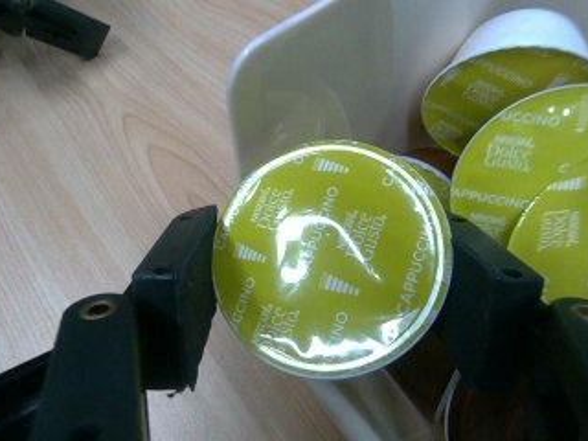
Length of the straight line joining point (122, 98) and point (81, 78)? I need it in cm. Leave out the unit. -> 3.3
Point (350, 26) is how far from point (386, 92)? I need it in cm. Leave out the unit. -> 3.9
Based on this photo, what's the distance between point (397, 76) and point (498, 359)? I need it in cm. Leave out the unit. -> 9.3
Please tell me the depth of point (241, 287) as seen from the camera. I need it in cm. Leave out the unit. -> 8.6
